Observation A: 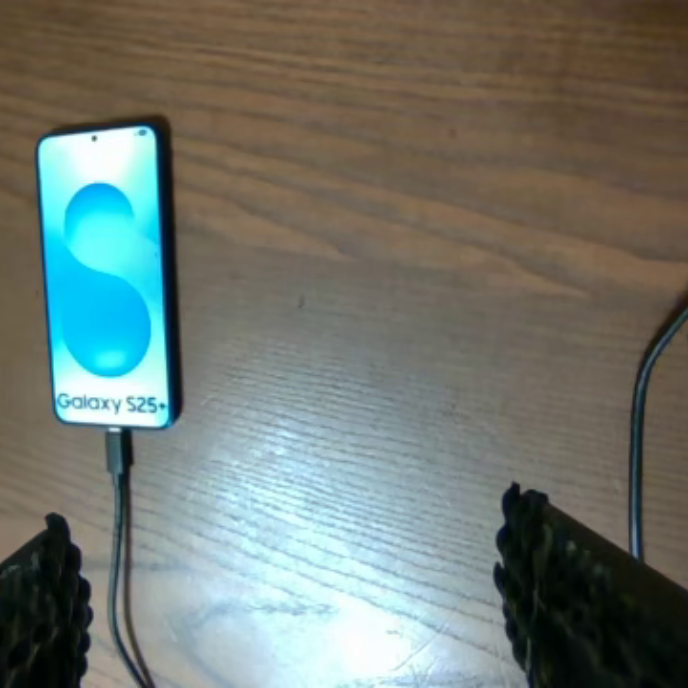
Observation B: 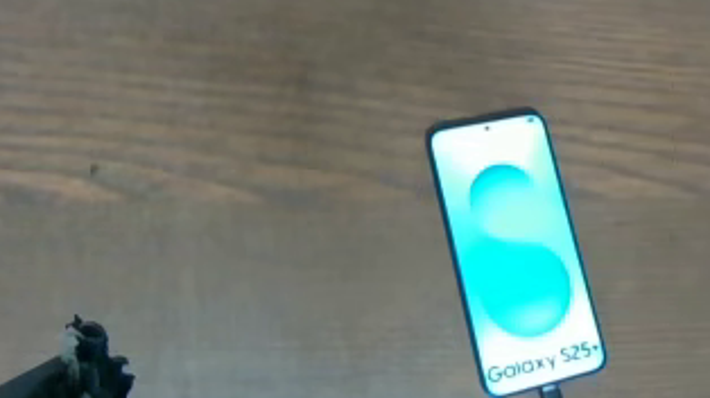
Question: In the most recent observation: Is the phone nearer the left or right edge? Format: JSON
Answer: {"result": "right"}

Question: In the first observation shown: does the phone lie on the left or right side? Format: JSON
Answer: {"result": "left"}

